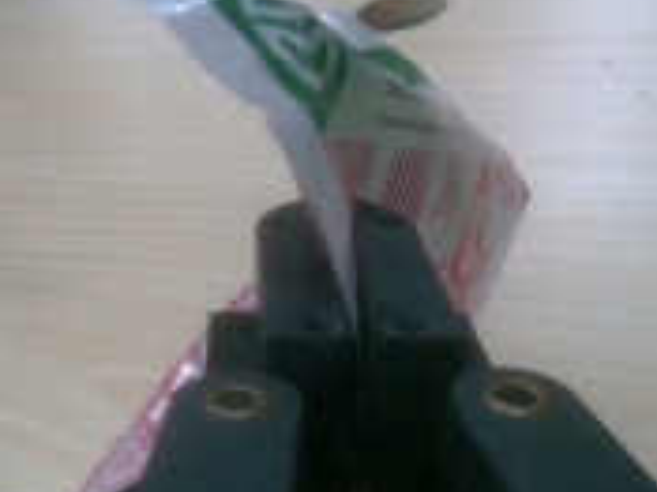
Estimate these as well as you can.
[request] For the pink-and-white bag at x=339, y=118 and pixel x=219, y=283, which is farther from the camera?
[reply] Pixel x=219, y=283.
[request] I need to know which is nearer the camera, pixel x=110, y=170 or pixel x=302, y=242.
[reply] Pixel x=302, y=242.
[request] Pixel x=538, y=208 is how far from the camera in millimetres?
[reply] 292 mm.
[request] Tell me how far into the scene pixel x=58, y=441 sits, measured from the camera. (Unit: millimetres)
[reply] 256 mm.
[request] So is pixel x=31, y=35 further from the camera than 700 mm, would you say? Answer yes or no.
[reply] No.
